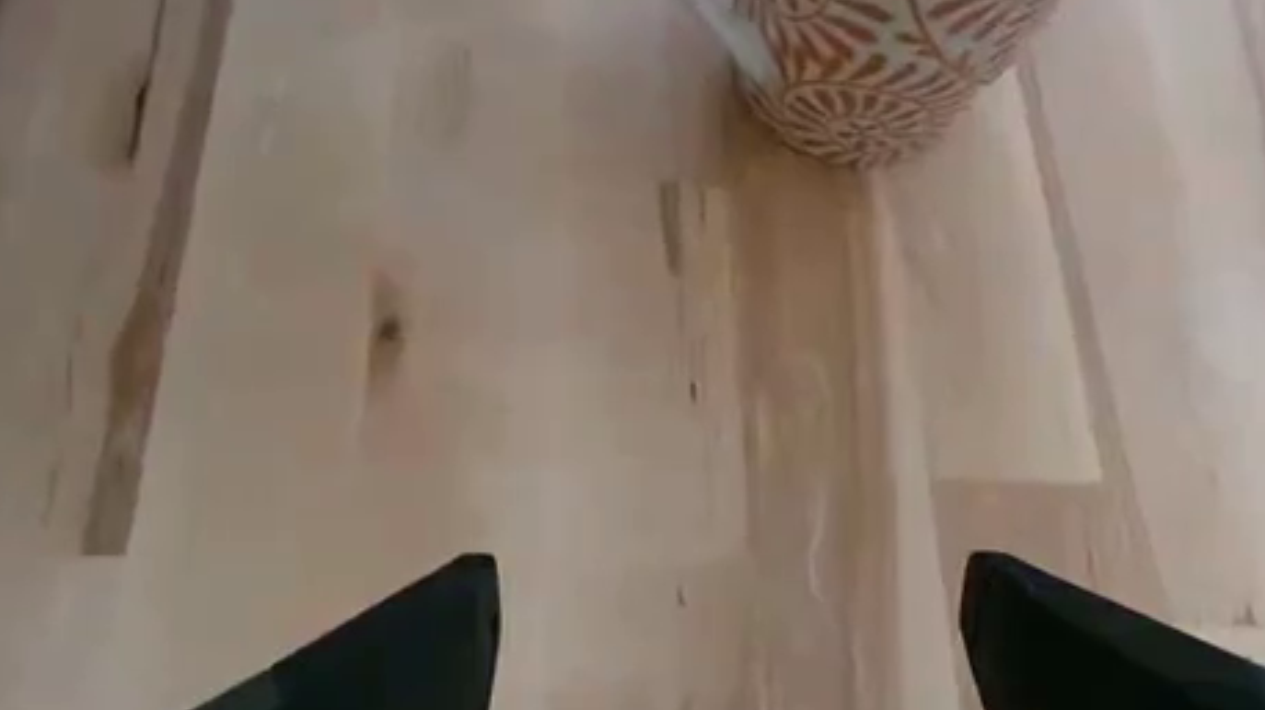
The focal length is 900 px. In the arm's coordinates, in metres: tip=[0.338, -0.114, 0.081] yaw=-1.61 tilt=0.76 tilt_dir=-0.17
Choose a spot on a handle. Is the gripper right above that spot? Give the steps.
Handle: at (738, 34)
Going straight down, the gripper lands at: (656, 690)
Offset right in the image ≈ 0.016 m
Offset up in the image ≈ 0.150 m
Image right, in the arm's axes = (cos(yaw), sin(yaw)) = (cos(-1.61), sin(-1.61)) = (-0.039, -0.999)
Image up, in the arm's axes = (-sin(yaw), cos(yaw)) = (0.999, -0.039)
Move = offset right × image right + offset up × image up = 0.016 × (-0.039, -0.999) + 0.150 × (0.999, -0.039) = (0.149, -0.022) m
Target = tip + move = (0.338, -0.114) + (0.149, -0.022) = (0.487, -0.136) m
Distance to move = √(0.149² + (-0.022)²) = 0.151 m
Lined up (within 0.02 m)? 0.151 ≥ 0.02, so no
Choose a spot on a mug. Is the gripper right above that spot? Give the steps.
Mug: at (879, 20)
Going straight down, the gripper lands at: (656, 690)
Offset right in the image ≈ 0.039 m
Offset up in the image ≈ 0.127 m
Image right, in the arm's axes = (cos(yaw), sin(yaw)) = (cos(-1.61), sin(-1.61)) = (-0.039, -0.999)
Image up, in the arm's axes = (-sin(yaw), cos(yaw)) = (0.999, -0.039)
Move = offset right × image right + offset up × image up = 0.039 × (-0.039, -0.999) + 0.127 × (0.999, -0.039) = (0.125, -0.044) m
Target = tip + move = (0.338, -0.114) + (0.125, -0.044) = (0.463, -0.158) m
Distance to move = √(0.125² + (-0.044)²) = 0.133 m
Lined up (within 0.02 m)? 0.133 ≥ 0.02, so no
